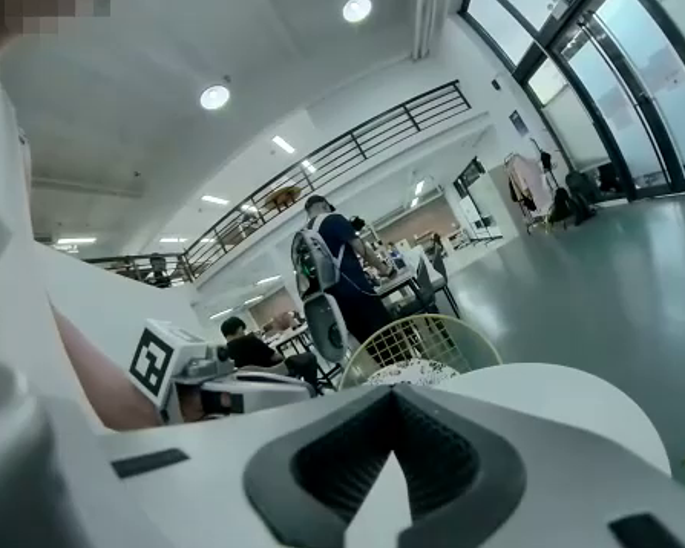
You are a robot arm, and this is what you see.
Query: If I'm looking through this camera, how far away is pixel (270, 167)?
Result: Roughly 5.23 meters.
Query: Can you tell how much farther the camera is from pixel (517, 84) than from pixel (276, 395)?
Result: Roughly 2.36 meters.
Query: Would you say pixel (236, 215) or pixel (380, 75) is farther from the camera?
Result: Pixel (236, 215).
